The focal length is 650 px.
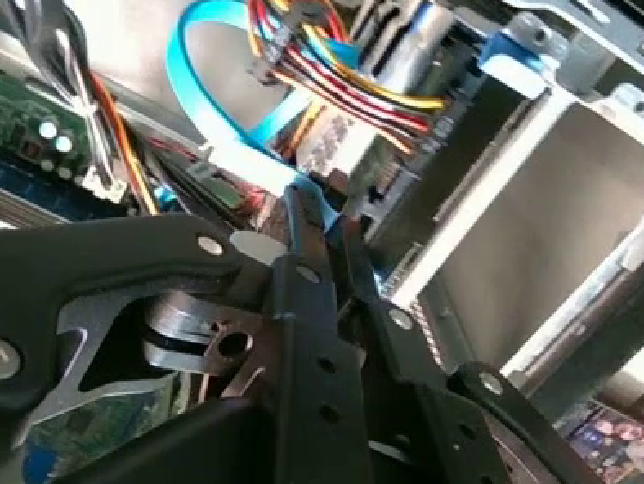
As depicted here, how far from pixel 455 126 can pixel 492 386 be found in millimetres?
86

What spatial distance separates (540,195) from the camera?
0.279 metres

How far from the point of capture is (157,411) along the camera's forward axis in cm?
37.9

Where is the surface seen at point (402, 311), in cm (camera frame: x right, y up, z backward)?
(1.6, -1.4, -13.2)

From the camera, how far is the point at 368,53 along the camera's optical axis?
0.766 feet

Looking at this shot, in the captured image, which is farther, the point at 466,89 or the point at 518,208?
the point at 518,208

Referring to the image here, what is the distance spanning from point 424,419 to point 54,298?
55 mm

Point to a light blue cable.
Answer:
(193, 92)

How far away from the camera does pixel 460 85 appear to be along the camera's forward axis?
18.0 cm

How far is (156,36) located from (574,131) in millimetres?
195

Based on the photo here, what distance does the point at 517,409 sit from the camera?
0.117m

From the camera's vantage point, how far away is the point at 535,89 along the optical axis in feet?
0.569

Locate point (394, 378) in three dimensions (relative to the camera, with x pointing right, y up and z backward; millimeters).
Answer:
(12, -23, -108)

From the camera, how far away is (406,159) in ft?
0.617

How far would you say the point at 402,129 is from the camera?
17.9 cm

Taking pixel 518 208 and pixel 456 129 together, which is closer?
pixel 456 129

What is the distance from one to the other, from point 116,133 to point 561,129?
187 millimetres

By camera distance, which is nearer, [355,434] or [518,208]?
[355,434]
